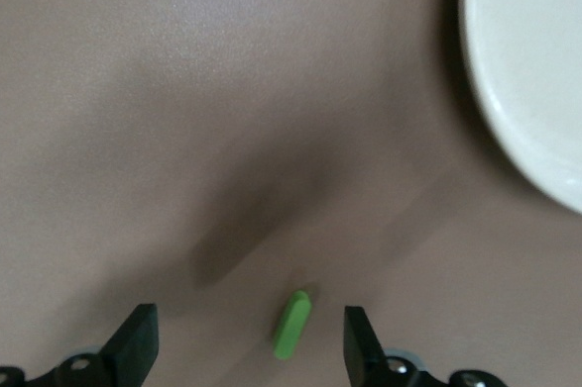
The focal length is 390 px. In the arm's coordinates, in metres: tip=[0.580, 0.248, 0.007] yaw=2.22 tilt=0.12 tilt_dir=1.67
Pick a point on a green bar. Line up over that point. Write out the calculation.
Green bar: pixel (292, 324)
Spot straight below the gripper: (252, 302)
Error right in the picture ~ 0.018 m
Error up in the picture ~ -0.010 m
Picture right, in the arm's axes = (cos(yaw), sin(yaw)) = (cos(2.22), sin(2.22)) = (-0.605, 0.797)
Picture up, in the arm's axes = (-sin(yaw), cos(yaw)) = (-0.797, -0.605)
Move = error right * picture right + error up * picture up = 0.018 * (-0.605, 0.797) + (-0.010) * (-0.797, -0.605) = (-0.003, 0.020) m
Target = tip + move = (0.580, 0.248) + (-0.003, 0.020) = (0.577, 0.268) m
Length of the move = sqrt((-0.003)**2 + 0.020**2) = 0.02022 m
Lined up already (within 0.02 m)? 0.02022 >= 0.02, so no
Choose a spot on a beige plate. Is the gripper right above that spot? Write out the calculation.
Beige plate: pixel (544, 89)
Spot straight below the gripper: (252, 302)
Error right in the picture ~ 0.132 m
Error up in the picture ~ 0.096 m
Picture right, in the arm's axes = (cos(yaw), sin(yaw)) = (cos(2.22), sin(2.22)) = (-0.605, 0.797)
Picture up, in the arm's axes = (-sin(yaw), cos(yaw)) = (-0.797, -0.605)
Move = error right * picture right + error up * picture up = 0.132 * (-0.605, 0.797) + 0.096 * (-0.797, -0.605) = (-0.156, 0.047) m
Target = tip + move = (0.580, 0.248) + (-0.156, 0.047) = (0.424, 0.295) m
Length of the move = sqrt((-0.156)**2 + 0.047**2) = 0.163 m
Lined up (within 0.02 m)? 0.163 >= 0.02, so no
